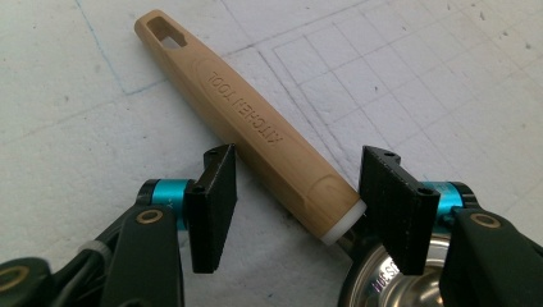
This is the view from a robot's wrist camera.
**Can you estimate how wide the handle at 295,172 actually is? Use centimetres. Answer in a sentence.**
I'd estimate 2.2cm.

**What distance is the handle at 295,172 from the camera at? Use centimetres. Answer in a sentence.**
It's about 9.6cm away.

